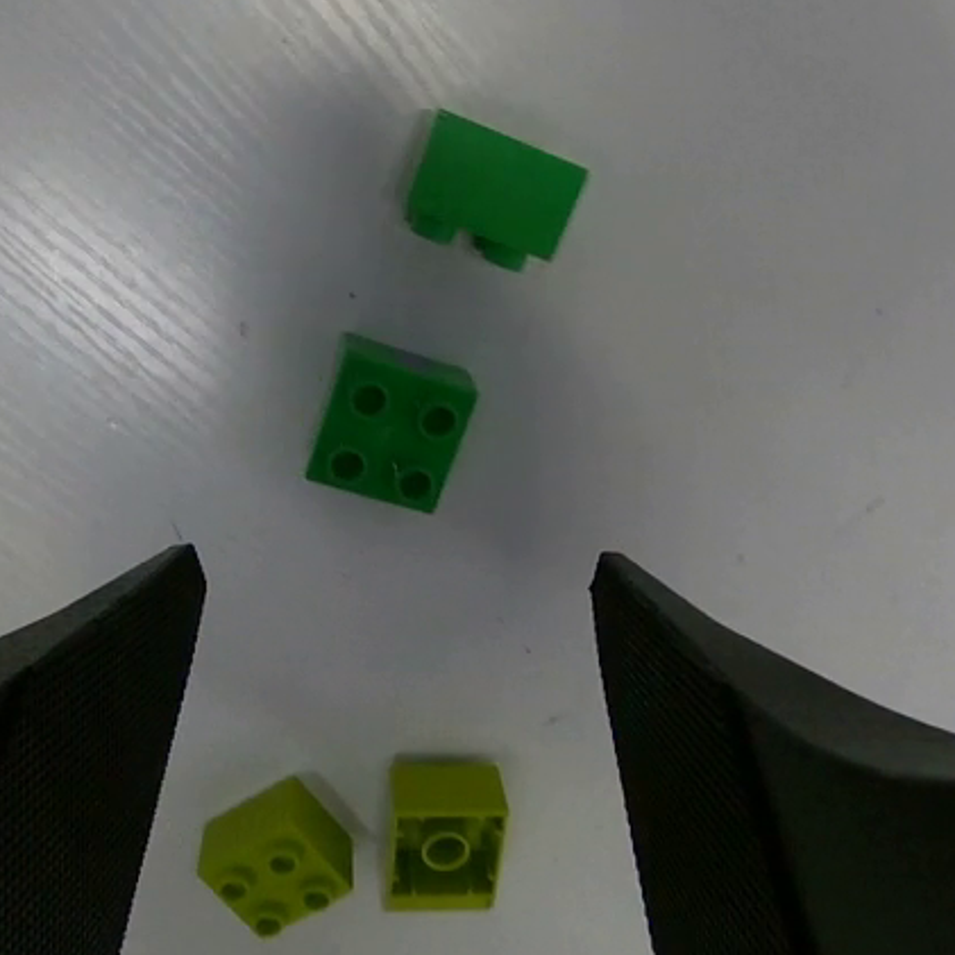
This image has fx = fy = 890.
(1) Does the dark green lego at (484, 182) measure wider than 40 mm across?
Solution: No
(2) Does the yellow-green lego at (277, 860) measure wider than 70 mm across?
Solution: No
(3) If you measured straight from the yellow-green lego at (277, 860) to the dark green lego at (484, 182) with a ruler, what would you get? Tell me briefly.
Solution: roughly 185 mm
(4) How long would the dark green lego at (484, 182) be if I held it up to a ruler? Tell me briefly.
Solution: About 30 mm.
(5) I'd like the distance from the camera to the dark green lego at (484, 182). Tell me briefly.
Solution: About 170 mm.
